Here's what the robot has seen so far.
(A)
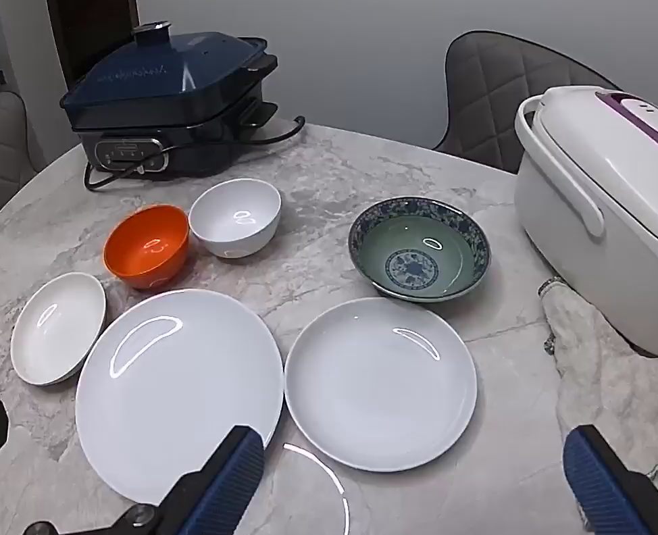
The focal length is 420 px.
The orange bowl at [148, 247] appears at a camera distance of nineteen inches.
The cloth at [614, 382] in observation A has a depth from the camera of thirteen inches.
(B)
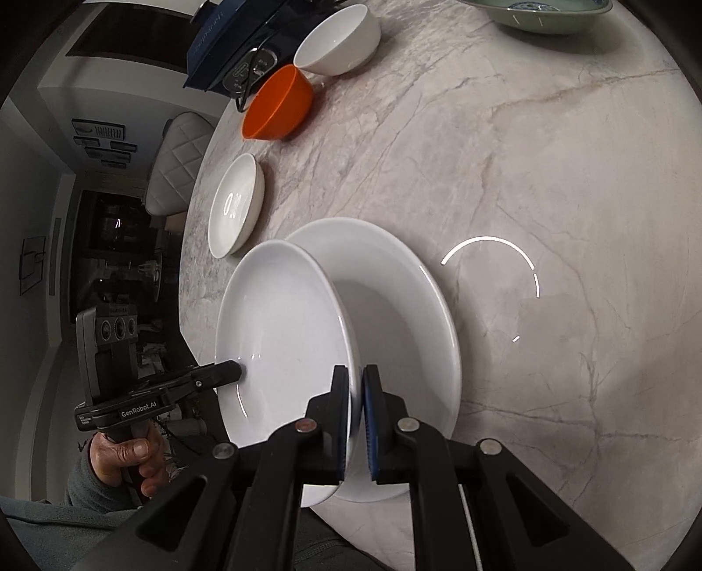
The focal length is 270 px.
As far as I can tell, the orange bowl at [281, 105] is nine inches from the camera.
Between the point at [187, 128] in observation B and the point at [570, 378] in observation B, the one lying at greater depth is the point at [187, 128] in observation B.
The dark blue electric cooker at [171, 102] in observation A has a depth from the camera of twenty inches.
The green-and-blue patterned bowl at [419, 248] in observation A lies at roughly nineteen inches from the camera.
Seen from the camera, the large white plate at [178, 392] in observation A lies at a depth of fifteen inches.
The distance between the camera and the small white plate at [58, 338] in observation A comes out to seventeen inches.
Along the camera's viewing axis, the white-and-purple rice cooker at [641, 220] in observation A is eleven inches out.
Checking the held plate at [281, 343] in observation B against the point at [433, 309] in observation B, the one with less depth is the point at [433, 309] in observation B.
